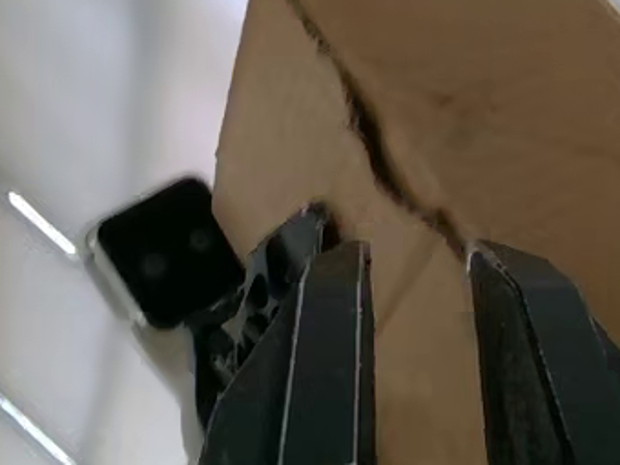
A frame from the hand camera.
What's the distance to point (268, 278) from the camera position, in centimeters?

Approximately 16.1 cm.

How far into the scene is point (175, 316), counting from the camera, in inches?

Approximately 8.4 in.

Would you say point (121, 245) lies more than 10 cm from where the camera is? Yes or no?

Yes.

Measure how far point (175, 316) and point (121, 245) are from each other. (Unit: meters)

Approximately 0.027 m.

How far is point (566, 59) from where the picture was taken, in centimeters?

Approximately 14.2 cm.

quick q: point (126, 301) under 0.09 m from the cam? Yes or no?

No.

